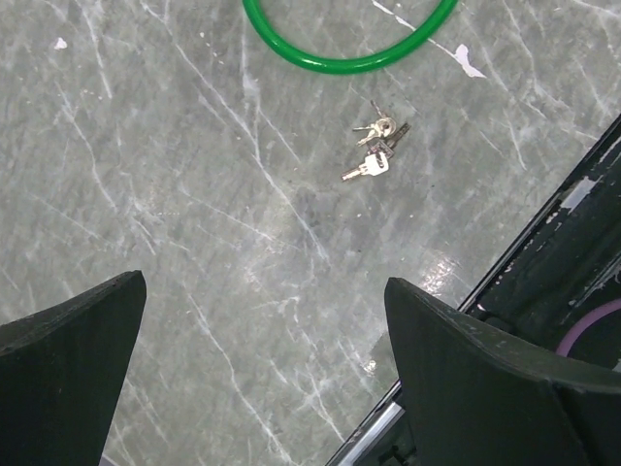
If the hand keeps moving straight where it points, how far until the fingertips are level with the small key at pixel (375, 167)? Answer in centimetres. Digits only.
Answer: 19.1
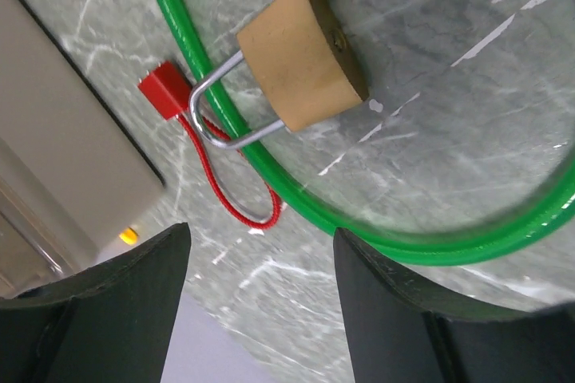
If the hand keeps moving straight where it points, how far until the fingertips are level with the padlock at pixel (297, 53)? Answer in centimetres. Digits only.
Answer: 6.1
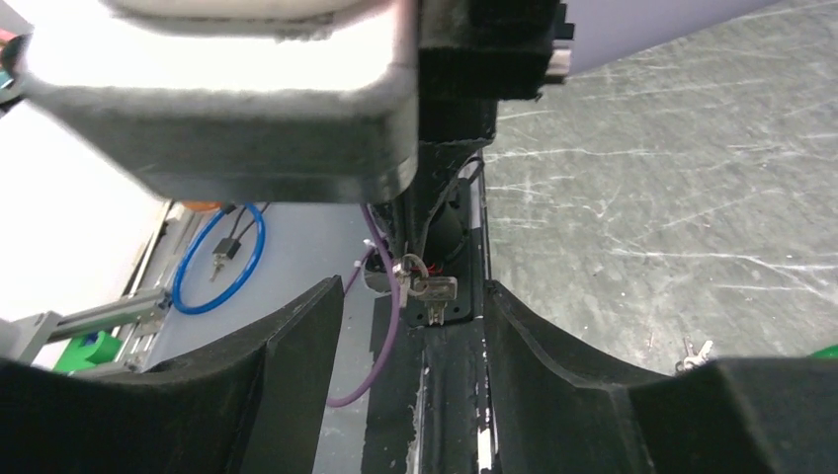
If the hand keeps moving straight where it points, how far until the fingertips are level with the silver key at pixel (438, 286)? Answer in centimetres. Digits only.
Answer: 2.3
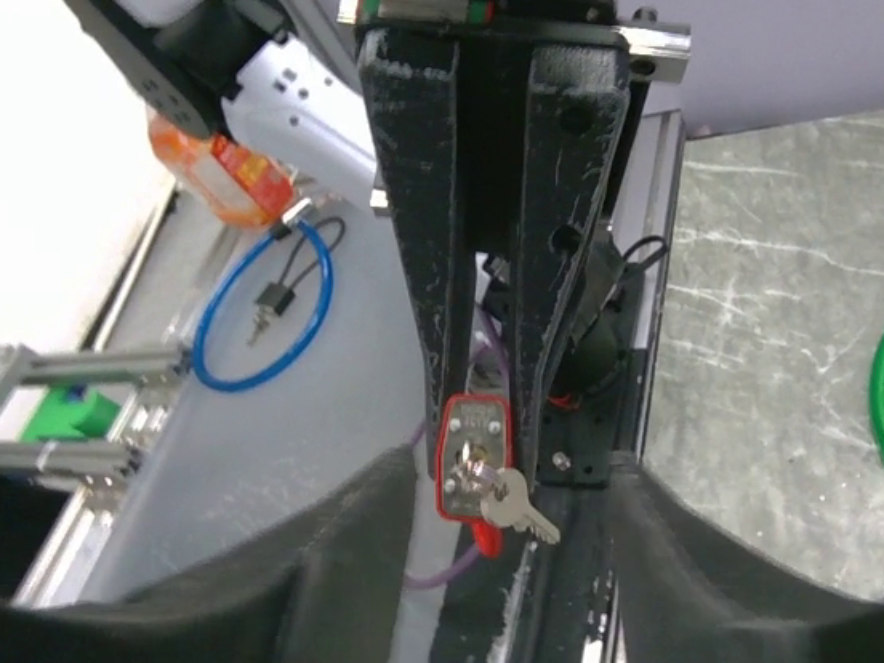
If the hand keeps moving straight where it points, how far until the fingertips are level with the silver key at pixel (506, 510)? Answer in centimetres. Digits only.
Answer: 0.8
